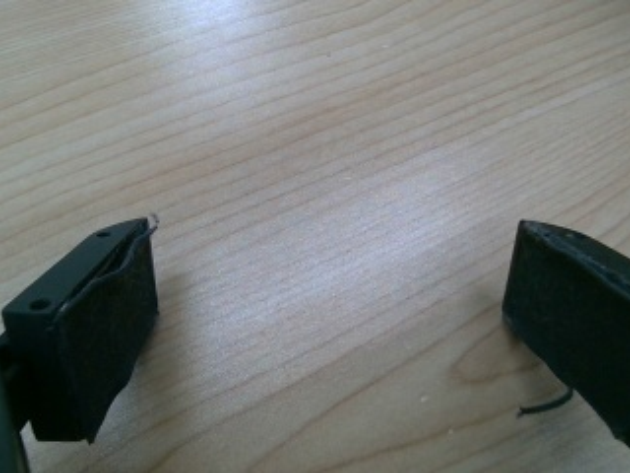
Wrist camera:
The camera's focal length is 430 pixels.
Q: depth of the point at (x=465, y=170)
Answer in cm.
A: 12.6
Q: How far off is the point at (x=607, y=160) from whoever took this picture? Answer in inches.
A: 5.1
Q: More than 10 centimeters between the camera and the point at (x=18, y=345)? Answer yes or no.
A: No
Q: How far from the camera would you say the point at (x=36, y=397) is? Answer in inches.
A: 2.4
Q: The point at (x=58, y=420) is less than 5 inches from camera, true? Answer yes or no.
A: Yes
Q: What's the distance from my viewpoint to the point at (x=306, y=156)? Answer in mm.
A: 125
